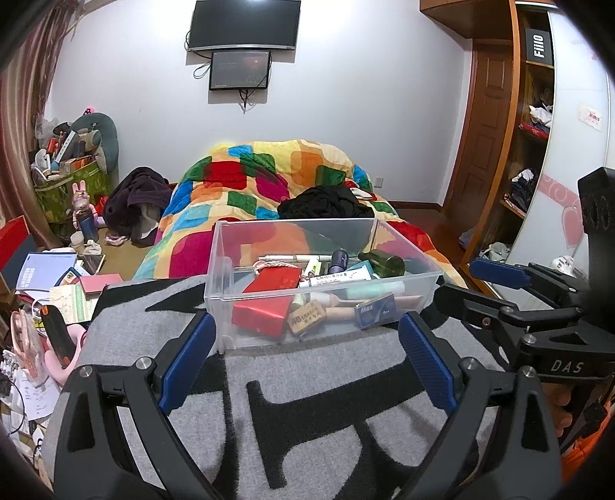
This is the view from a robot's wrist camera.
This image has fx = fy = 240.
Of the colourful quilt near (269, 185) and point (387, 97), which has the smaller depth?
colourful quilt near (269, 185)
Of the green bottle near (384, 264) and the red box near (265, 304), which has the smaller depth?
red box
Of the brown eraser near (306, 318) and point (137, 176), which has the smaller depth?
brown eraser near (306, 318)
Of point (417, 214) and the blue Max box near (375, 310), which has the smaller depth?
blue Max box near (375, 310)
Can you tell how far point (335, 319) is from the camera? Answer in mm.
227
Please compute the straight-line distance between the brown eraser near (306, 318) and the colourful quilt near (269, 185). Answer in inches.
27.5
